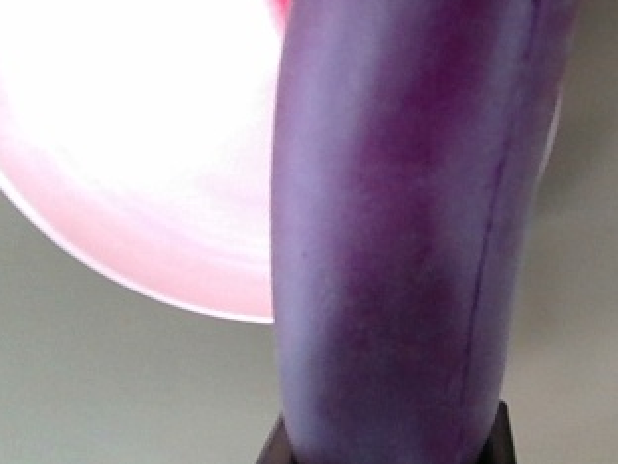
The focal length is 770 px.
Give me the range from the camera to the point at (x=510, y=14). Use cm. It's about 9.8 cm away.
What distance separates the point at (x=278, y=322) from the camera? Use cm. 14.0 cm from the camera.
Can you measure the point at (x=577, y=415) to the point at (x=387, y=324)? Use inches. I'd say 10.5 in.
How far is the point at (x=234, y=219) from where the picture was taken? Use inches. Roughly 12.1 in.
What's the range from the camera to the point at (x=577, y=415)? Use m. Maybe 0.354 m.
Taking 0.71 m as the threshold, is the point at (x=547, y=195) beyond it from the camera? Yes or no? no
